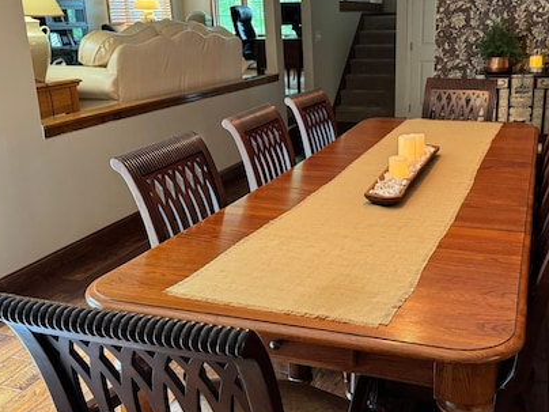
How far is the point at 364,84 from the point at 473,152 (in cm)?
534

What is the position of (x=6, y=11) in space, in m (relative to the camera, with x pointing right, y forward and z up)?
(-1.30, 3.09, 0.95)

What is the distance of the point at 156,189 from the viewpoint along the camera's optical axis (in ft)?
6.40

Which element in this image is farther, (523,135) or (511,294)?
(523,135)

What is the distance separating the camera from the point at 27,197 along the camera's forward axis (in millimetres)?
3317

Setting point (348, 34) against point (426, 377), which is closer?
point (426, 377)

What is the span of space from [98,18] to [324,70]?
3164 millimetres

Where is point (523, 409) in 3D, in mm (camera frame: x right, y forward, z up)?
(900, 2102, -737)

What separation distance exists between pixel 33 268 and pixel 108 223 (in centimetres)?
67

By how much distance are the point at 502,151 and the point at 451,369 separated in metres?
1.73

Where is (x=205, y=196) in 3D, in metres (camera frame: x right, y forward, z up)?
(-0.24, 2.19, 0.03)

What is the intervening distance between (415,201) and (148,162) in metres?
0.87

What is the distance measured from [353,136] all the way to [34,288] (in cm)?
186

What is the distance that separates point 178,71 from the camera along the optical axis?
4.60m

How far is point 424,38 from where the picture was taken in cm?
621

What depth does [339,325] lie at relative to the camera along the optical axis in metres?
1.22

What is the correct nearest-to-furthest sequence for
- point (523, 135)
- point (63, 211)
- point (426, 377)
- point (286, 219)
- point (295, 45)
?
point (426, 377) < point (286, 219) < point (523, 135) < point (63, 211) < point (295, 45)

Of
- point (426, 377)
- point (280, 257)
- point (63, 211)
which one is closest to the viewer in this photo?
point (426, 377)

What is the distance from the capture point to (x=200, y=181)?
2164mm

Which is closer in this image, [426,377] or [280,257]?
[426,377]

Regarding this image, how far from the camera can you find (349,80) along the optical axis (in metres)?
7.86

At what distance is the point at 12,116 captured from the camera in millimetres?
3178

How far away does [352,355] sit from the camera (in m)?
1.25
